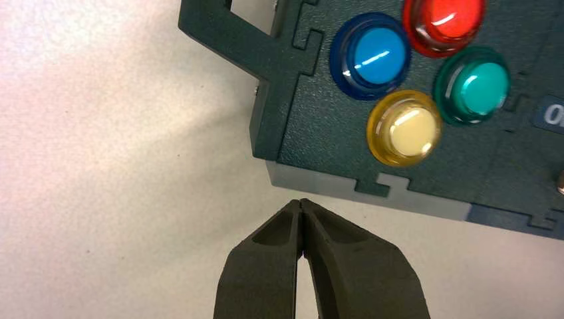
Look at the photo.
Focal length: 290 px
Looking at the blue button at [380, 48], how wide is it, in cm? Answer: Best guess: 2.1 cm.
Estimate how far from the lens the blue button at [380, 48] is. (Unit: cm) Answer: About 11.6 cm.
